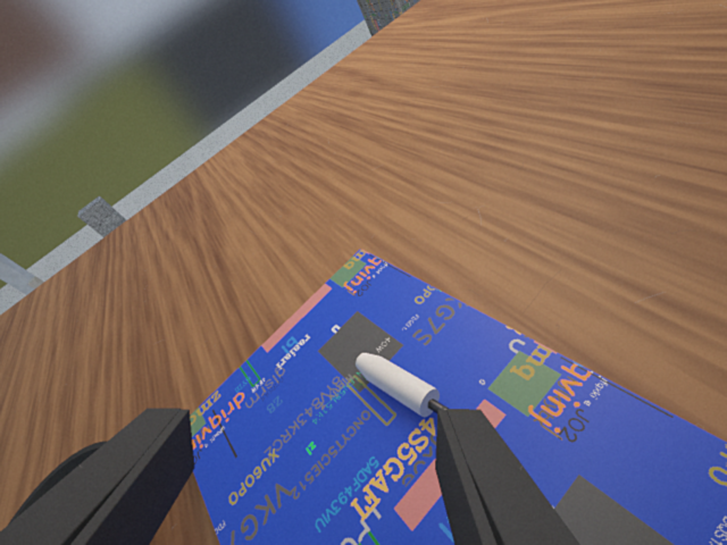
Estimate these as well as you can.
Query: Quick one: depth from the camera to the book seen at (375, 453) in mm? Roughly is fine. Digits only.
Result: 134
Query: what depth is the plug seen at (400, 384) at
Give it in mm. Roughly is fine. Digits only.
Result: 135
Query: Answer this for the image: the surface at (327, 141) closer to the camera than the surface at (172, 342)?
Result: Nope
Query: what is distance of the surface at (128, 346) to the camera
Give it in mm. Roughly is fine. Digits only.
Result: 269
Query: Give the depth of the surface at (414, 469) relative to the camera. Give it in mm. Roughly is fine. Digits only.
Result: 125
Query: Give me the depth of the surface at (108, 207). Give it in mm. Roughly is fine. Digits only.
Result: 2279
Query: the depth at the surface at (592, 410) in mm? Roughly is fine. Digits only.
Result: 114
